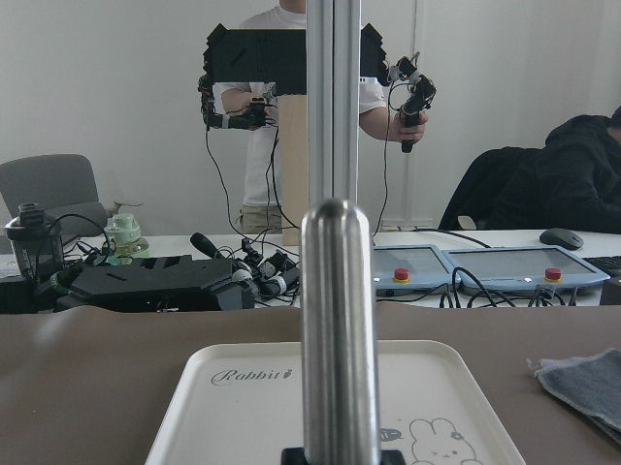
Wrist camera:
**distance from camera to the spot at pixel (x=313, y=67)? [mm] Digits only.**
525

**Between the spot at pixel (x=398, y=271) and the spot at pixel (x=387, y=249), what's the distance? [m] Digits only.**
0.193

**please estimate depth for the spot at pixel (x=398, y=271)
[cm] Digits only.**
92.1

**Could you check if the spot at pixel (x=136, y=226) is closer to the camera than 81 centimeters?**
No

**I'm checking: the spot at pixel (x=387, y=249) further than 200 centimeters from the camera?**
No

